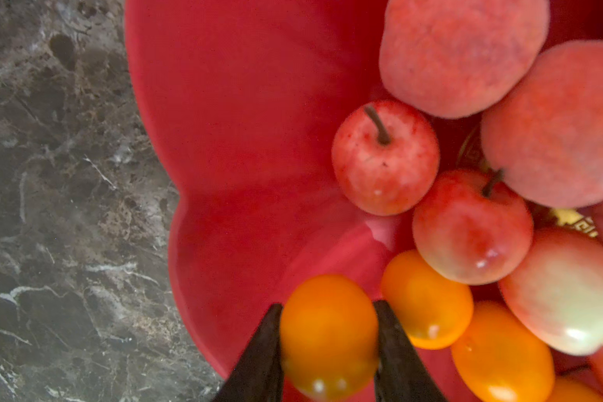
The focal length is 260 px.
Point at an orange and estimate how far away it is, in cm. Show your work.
Position in the image: (329, 336)
Edge pixels: (280, 338), (377, 337)
Size in the image = sqrt((377 - 280)^2 + (338 - 337)^2) = 97 px
Actual size ≈ 2.8 cm
Distance from the camera = focal length * actual size / size in the image = 260 * 2.8 / 97 = 7.5 cm
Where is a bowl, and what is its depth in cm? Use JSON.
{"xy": [239, 96], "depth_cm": 7.9}
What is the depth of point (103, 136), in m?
0.146
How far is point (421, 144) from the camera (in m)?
0.076
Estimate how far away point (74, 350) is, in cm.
21.7
